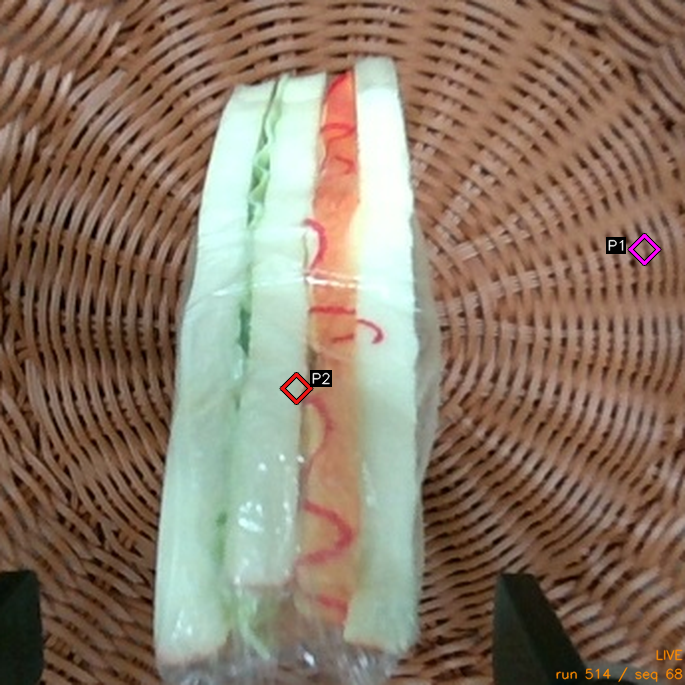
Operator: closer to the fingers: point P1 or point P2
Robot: point P2
